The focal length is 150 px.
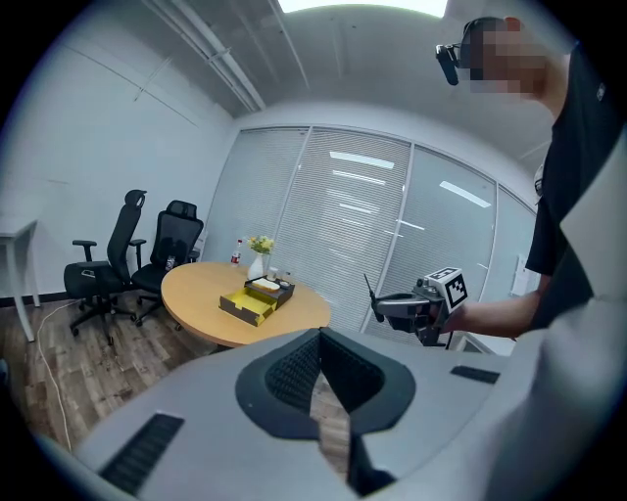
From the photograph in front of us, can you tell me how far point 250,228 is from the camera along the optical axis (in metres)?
1.581

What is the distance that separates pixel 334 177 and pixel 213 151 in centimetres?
179.2

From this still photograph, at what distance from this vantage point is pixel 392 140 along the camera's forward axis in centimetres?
120.5

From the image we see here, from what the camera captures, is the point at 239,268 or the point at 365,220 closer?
the point at 239,268

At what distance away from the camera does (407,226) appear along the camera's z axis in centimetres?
117.3

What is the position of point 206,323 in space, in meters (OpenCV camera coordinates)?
(-0.376, 0.253, 0.417)

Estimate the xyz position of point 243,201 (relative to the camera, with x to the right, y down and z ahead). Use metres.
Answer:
(-0.849, -0.597, 1.622)

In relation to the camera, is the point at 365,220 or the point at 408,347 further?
the point at 365,220

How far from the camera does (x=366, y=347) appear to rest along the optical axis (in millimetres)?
70

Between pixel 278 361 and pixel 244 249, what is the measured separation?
1.725 metres

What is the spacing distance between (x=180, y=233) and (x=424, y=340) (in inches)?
79.30

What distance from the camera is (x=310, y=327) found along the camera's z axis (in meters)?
0.642

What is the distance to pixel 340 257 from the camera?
52.02 inches

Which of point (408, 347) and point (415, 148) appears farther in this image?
point (415, 148)

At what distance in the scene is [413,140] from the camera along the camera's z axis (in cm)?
112.1

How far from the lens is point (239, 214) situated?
1.630m

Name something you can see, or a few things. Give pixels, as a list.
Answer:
- screwdriver (368, 293)

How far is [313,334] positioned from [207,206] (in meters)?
2.363
